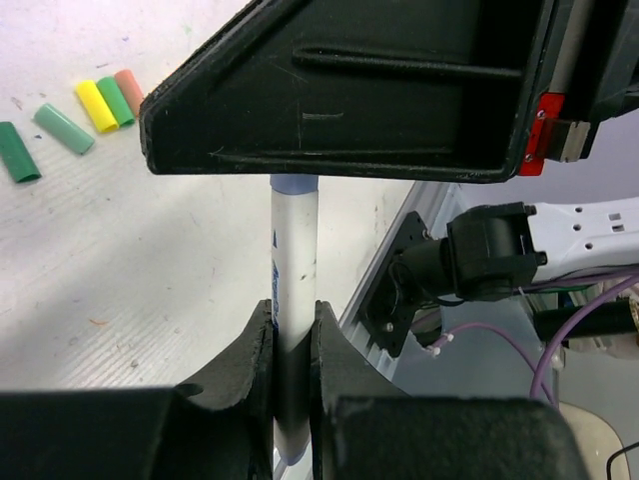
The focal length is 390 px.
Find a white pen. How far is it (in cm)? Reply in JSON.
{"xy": [296, 235], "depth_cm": 9.9}
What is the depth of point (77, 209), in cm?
22.4
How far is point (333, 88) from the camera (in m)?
0.083
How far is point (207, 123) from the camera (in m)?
0.078
